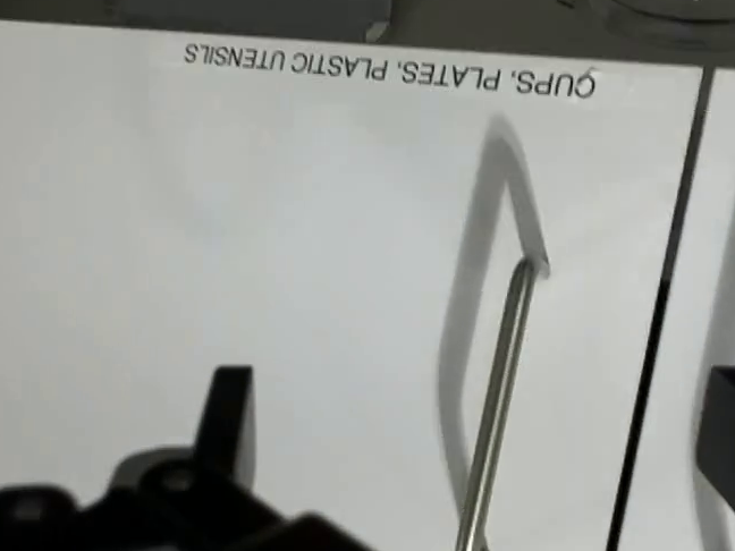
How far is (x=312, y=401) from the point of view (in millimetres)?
320

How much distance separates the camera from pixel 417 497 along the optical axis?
303mm

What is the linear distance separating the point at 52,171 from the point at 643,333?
0.852 feet

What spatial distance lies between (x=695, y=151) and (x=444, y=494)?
5.81 inches

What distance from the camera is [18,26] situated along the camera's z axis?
0.390 m

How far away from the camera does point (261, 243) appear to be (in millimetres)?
336

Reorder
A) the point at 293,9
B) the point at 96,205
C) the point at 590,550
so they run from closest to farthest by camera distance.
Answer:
the point at 590,550 → the point at 96,205 → the point at 293,9

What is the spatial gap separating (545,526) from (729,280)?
0.336 ft

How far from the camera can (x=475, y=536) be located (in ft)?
0.902

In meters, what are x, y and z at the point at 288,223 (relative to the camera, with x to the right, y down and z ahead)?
(-0.032, -0.021, 0.333)

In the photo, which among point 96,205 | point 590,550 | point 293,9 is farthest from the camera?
point 293,9

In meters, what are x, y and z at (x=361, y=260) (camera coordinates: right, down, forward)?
(-0.003, -0.006, 0.322)

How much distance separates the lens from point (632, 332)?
0.943 ft

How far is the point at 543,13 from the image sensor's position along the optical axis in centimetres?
63.2

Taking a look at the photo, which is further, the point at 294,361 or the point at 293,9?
the point at 293,9

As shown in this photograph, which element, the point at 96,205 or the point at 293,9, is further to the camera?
the point at 293,9

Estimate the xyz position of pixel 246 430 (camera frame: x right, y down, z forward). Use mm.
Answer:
(-20, 26, 138)

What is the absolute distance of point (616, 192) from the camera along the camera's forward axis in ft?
0.969

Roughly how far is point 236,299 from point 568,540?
15.4 centimetres

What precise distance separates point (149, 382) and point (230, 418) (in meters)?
0.224

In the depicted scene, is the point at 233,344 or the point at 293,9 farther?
the point at 293,9

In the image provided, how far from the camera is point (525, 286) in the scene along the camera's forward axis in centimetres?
27.6
